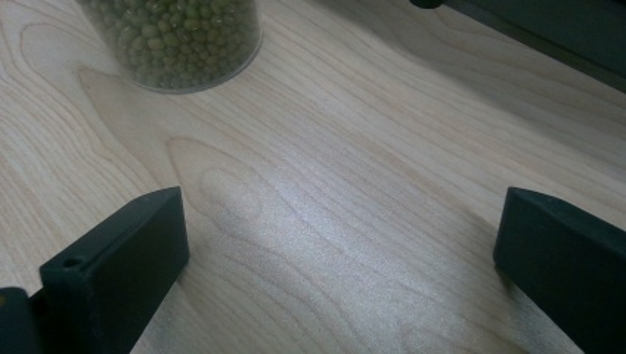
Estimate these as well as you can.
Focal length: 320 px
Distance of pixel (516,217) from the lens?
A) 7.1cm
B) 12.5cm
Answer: A)
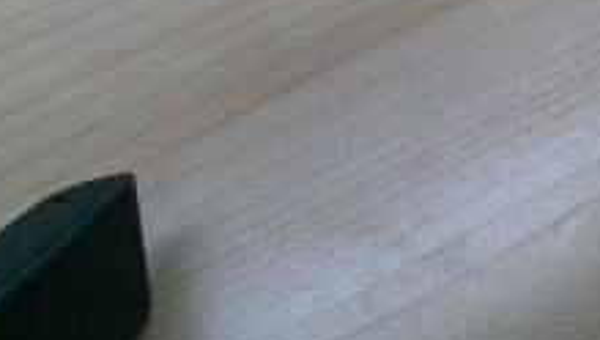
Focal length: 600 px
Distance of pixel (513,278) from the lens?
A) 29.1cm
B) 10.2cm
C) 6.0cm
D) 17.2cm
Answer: B)
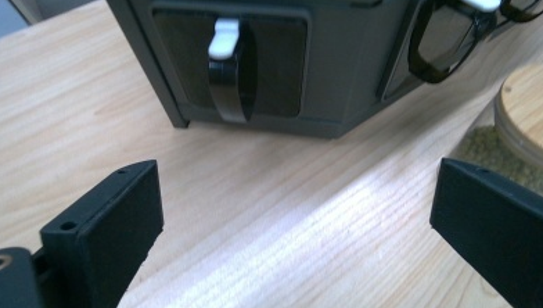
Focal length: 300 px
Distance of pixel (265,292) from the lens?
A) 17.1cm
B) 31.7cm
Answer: A)
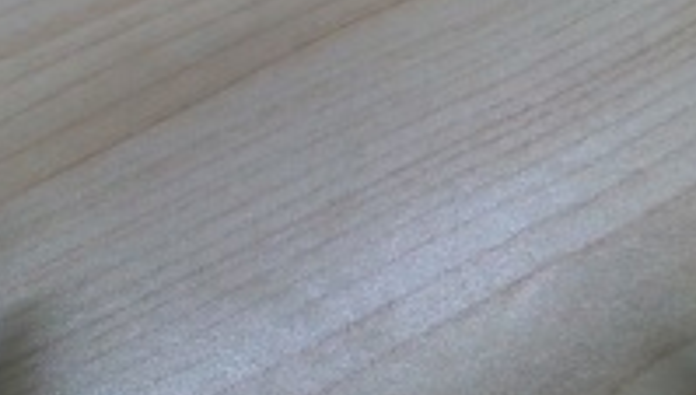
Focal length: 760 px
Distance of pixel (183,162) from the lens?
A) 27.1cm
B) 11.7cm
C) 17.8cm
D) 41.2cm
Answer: B)
